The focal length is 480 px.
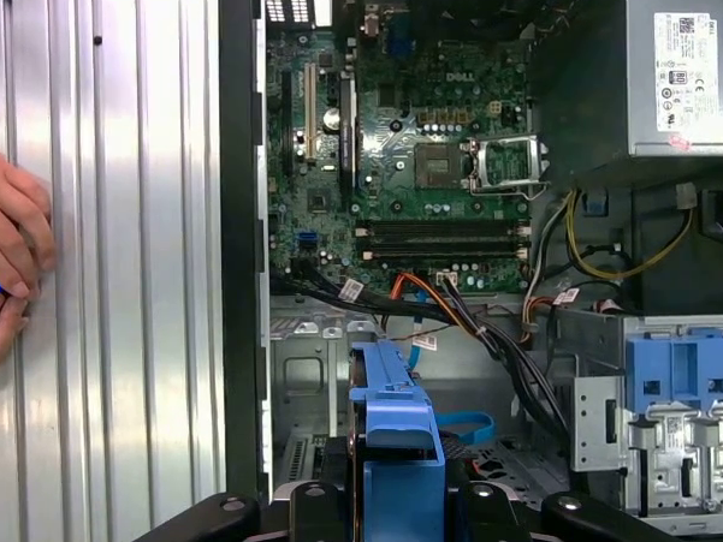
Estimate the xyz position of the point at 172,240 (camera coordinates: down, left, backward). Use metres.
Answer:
(-0.028, 0.178, -0.449)

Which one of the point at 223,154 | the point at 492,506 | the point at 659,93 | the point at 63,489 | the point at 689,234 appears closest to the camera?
the point at 492,506

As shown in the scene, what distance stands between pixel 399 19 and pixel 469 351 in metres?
0.309

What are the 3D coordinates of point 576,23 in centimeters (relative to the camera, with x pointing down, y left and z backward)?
(-19.5, -16.9, -37.4)

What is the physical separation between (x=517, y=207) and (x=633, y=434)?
22.3 centimetres

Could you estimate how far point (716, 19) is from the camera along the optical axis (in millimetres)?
314

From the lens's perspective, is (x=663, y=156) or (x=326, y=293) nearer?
(x=663, y=156)

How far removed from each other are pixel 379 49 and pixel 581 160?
210 millimetres

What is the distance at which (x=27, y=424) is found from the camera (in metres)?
0.439

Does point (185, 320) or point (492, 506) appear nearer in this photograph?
point (492, 506)

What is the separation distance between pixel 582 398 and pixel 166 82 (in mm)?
444

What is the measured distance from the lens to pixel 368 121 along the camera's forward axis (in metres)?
0.444

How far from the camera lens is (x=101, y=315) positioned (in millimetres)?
445

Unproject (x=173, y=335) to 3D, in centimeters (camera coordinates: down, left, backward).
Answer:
(6.1, 17.7, -44.8)

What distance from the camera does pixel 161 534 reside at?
0.092m

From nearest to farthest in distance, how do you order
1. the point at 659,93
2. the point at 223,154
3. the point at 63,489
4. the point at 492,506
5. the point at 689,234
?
the point at 492,506 → the point at 223,154 → the point at 659,93 → the point at 689,234 → the point at 63,489

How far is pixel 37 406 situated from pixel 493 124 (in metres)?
0.504

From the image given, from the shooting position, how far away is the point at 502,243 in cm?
44.3

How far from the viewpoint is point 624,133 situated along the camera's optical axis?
0.314 metres

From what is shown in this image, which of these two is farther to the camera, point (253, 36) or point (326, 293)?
point (326, 293)

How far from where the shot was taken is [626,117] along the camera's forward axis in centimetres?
31.3

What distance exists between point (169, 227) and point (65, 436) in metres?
0.220

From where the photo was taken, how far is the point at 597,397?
0.304 m
